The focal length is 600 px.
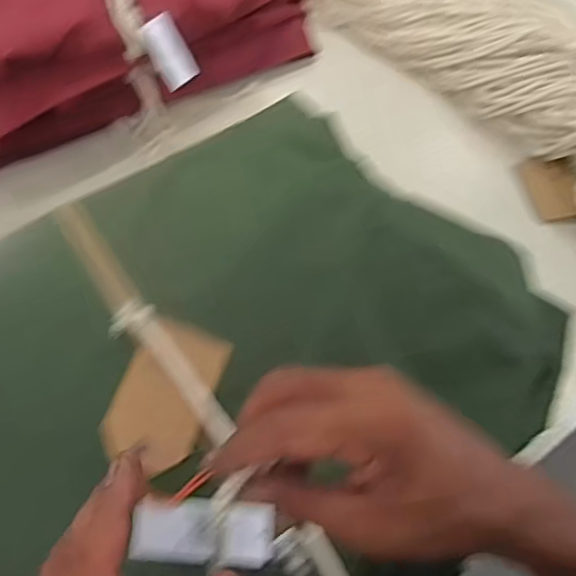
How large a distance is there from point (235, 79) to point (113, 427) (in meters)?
0.623

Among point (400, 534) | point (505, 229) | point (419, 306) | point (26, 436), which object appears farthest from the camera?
point (505, 229)

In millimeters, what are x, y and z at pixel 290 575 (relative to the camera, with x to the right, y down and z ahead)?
(-2, 181, 386)

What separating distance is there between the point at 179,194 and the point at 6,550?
0.287 meters

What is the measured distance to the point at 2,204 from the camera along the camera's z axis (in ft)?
2.417

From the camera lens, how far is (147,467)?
380 millimetres

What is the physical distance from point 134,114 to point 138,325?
50.4 centimetres

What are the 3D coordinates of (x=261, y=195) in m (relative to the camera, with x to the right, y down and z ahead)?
(-0.025, -0.074, 0.490)

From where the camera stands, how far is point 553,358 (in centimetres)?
50.2

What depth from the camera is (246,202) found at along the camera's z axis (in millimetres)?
488

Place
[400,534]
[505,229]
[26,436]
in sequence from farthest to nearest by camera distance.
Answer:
[505,229] > [26,436] > [400,534]

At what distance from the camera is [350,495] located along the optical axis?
0.912 ft

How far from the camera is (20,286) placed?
41.4 centimetres

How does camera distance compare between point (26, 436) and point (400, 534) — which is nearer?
point (400, 534)

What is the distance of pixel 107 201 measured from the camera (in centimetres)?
46.0

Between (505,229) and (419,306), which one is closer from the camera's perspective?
(419,306)

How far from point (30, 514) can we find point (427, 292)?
0.322 metres

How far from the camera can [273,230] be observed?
1.571 feet

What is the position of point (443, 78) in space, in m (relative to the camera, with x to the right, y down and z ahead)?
(0.225, -0.317, 0.969)

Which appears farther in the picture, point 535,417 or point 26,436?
point 535,417

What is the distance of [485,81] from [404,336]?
630 mm

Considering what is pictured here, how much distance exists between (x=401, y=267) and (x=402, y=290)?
0.018m

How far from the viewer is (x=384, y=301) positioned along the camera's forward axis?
18.08 inches
